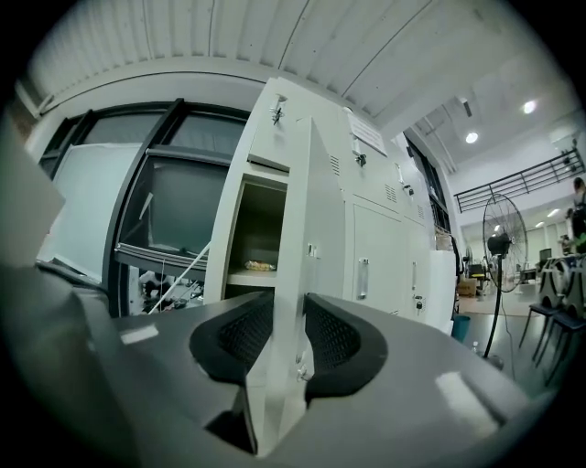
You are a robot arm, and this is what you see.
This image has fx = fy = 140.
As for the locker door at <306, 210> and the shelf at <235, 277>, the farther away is the shelf.
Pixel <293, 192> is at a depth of 121 mm.
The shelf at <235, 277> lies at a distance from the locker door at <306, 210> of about 221 mm.
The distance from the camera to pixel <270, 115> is 298 mm.
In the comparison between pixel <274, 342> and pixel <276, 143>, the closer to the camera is pixel <274, 342>.
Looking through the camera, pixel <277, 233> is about 696 mm away.
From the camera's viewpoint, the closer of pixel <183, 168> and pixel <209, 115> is pixel <183, 168>.
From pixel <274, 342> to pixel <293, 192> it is 133 mm.
